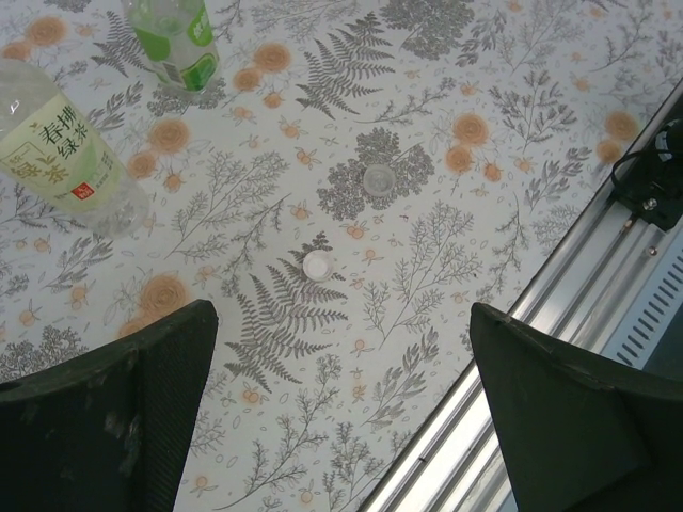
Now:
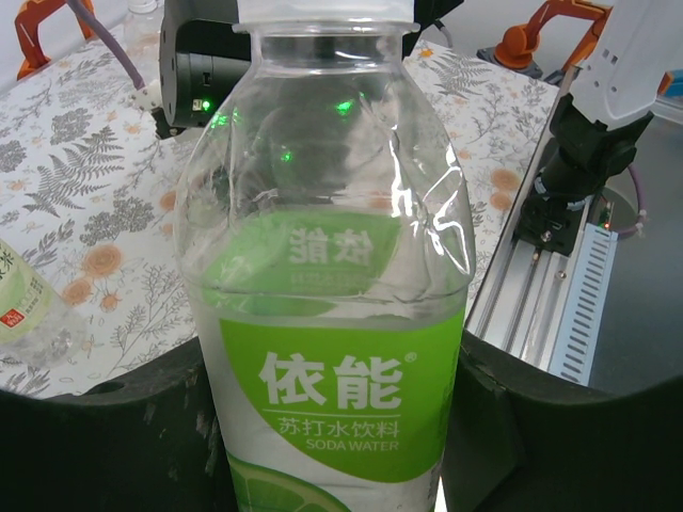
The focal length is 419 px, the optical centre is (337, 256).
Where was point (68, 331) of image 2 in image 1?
[132, 205]
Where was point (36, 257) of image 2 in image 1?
[103, 119]
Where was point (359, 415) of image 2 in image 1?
out of view
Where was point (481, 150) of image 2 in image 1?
[604, 83]
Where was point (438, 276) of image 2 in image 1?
out of view
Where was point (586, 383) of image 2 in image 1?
[639, 369]
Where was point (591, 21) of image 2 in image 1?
out of view
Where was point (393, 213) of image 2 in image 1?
out of view
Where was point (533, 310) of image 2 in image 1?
[607, 282]
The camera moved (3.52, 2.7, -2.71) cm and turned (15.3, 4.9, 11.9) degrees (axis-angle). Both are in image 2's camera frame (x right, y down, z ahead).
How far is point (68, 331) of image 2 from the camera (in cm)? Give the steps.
In image 1: (132, 205)
Lens distortion: small
Corrected for the turn = (132, 205) rotated by (-15.3, -4.9, -11.9) degrees = (87, 368)
Parallax in y = 368 - 331 = 37 px
Pixels from centre = 368 - 256 = 112 px
Depth = (focal length * move down - pixels from centre * move ahead) / parallax = (419 * 2.7 - 112 * (-2.71)) / 37 = (1131.3 - (-303.52)) / 37 = 1434.82 / 37 = 38.8 cm
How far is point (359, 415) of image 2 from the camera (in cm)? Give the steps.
In image 1: out of view, so can't triangulate
Depth by eye ≈ 8.1 cm
